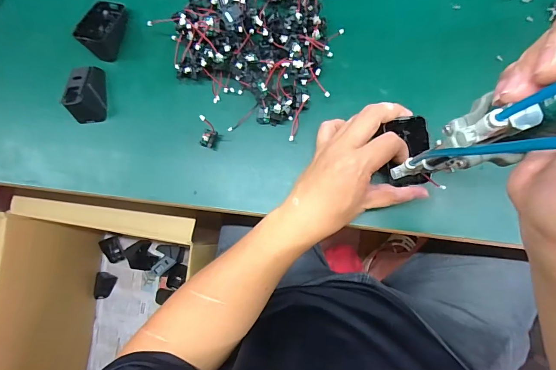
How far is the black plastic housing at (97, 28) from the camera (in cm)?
41.8
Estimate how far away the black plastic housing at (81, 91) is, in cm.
42.2
